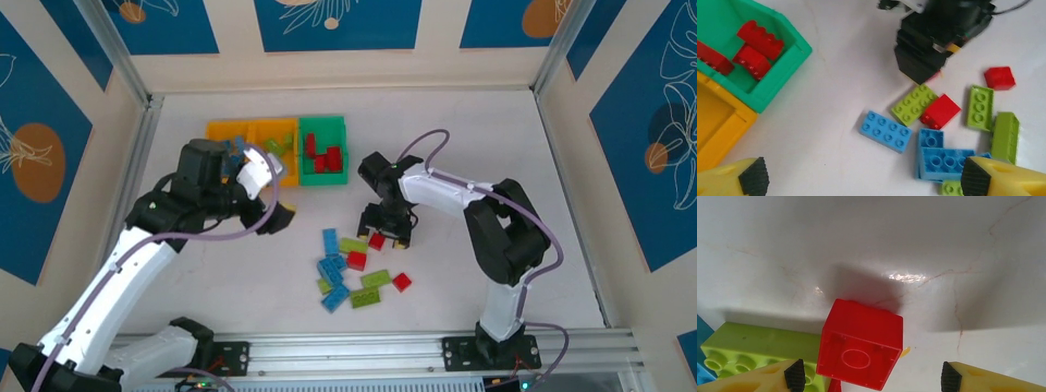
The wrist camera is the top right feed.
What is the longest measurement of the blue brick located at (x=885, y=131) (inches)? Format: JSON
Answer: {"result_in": 2.6}
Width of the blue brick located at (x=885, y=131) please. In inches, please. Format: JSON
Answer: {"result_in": 1.4}
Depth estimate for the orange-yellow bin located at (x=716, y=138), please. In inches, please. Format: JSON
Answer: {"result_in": 11.9}
